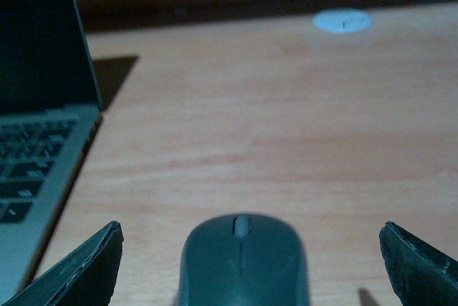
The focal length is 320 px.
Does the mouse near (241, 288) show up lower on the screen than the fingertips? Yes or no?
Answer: yes
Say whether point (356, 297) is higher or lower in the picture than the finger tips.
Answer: lower
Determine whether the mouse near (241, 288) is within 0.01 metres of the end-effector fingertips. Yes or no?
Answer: no
